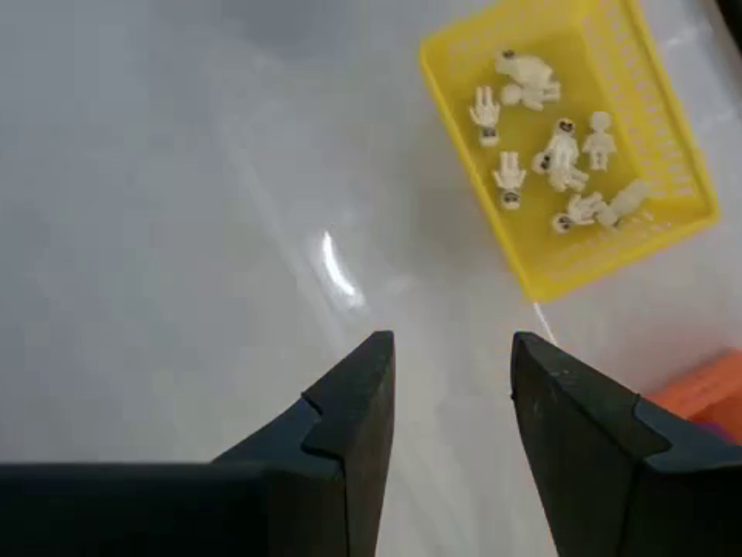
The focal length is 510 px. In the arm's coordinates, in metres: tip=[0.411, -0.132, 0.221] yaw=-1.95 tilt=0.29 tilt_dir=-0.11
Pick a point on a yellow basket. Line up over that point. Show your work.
Yellow basket: at (586, 36)
Spot straight below the gripper: (463, 278)
Offset right in the image ≈ 0.072 m
Offset up in the image ≈ 0.146 m
Image right, in the arm's axes = (cos(yaw), sin(yaw)) = (cos(-1.95), sin(-1.95)) = (-0.370, -0.929)
Image up, in the arm's axes = (-sin(yaw), cos(yaw)) = (0.929, -0.370)
Move = offset right × image right + offset up × image up = 0.072 × (-0.370, -0.929) + 0.146 × (0.929, -0.370) = (0.109, -0.121) m
New position = tip + move = (0.411, -0.132) + (0.109, -0.121) = (0.520, -0.253) m
Distance to move = √(0.109² + (-0.121)²) = 0.163 m
Lined up already (within 0.02 m)? 0.163 ≥ 0.02, so no
